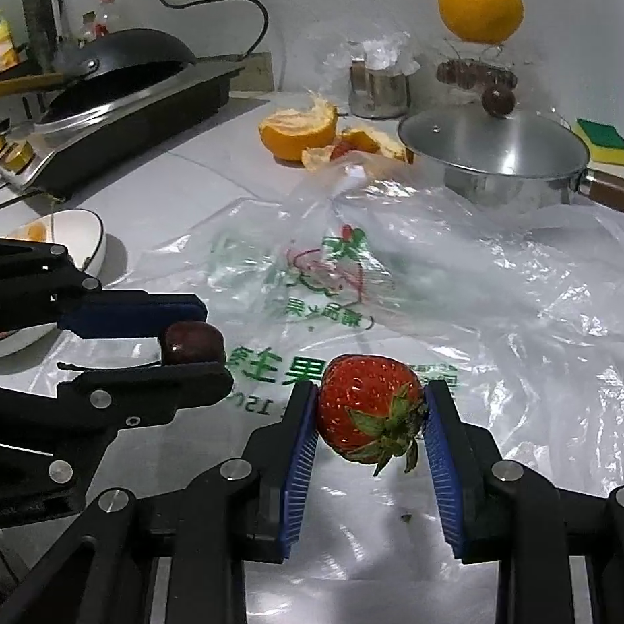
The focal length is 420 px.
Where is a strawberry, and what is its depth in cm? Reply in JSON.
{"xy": [364, 410], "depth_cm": 10.6}
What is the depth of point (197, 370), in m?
0.127
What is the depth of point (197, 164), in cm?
46.6
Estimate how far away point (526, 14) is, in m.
0.451
